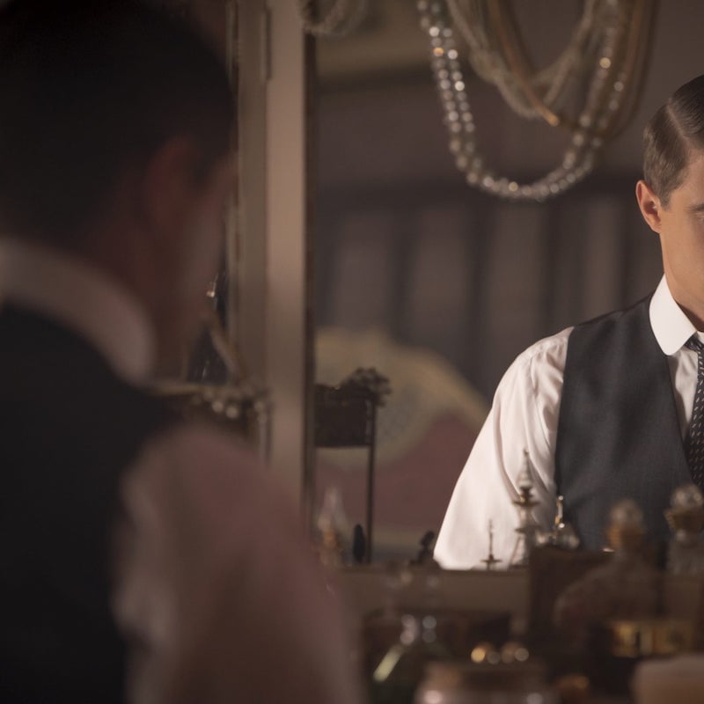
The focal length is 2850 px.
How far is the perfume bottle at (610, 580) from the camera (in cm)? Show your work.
Edges: (642, 513), (564, 642)
True size ≈ 17.0 cm
Size in the image = √((642 - 564)² + (642 - 513)²) = 151 px
Depth = focal length × true size / size in the image = 2850 × 17.0 / 151 = 320.9 cm
